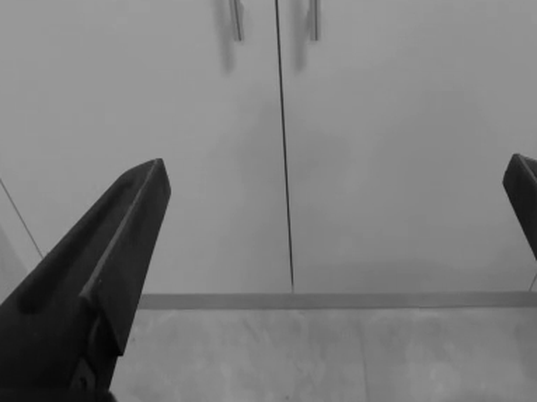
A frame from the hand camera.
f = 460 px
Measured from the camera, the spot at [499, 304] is 83.5cm away.
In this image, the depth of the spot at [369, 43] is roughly 49.0cm.
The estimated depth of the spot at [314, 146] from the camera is 58.0cm.
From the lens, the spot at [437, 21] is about 46.8cm away.
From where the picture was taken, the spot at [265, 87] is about 53.3cm away.
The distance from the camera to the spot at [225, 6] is 47.7cm.
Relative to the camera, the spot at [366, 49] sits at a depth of 49.4cm.
